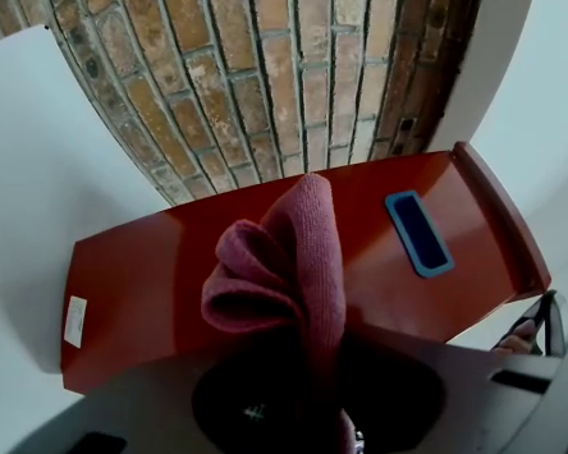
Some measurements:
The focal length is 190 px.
Where in the image do you see a blue inset handle, and how far from the camera (in centimeters)?
<418, 233>, 13 centimetres

